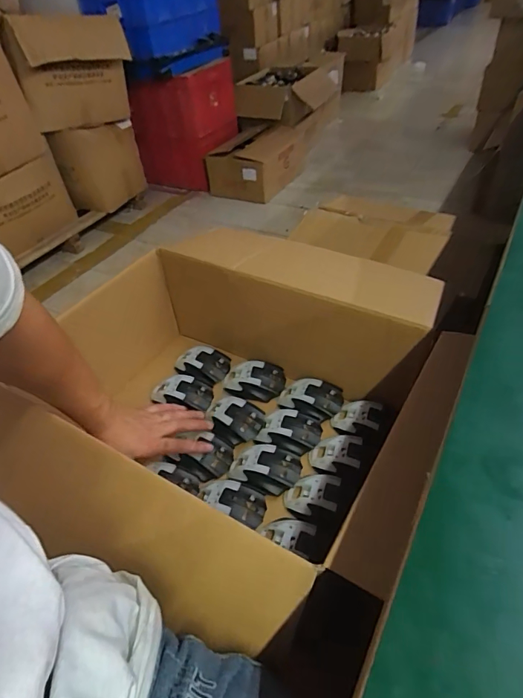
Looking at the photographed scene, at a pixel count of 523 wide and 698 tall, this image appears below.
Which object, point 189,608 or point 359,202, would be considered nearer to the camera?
point 189,608

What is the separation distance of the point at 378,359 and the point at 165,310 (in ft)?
1.379

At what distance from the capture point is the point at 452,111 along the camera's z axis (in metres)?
2.345

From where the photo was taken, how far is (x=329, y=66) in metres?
2.430

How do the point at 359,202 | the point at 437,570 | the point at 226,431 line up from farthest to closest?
the point at 359,202, the point at 226,431, the point at 437,570

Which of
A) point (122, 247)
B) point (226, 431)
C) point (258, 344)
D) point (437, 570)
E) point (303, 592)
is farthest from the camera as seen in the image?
point (122, 247)

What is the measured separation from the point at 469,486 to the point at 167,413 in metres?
0.471

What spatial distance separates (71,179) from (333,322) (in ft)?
5.704

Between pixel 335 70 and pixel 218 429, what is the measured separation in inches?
98.10

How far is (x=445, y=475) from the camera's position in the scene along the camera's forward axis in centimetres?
29.0

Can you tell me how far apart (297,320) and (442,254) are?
1.568 feet

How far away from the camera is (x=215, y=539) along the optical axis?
1.325ft

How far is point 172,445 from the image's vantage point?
2.056ft

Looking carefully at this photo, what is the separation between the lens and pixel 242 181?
2153mm

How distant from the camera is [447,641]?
8.69 inches

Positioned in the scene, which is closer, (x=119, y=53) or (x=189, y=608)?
(x=189, y=608)

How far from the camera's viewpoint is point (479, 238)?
964 millimetres

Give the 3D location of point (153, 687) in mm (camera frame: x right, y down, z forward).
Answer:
(-75, 236, 297)

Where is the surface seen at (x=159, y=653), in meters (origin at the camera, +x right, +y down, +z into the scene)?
(-0.078, 0.231, 0.325)

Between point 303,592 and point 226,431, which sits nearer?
point 303,592

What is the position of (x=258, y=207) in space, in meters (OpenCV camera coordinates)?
(-0.014, -0.720, 2.204)

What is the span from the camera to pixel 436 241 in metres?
0.960

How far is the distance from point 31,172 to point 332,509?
1.825 m
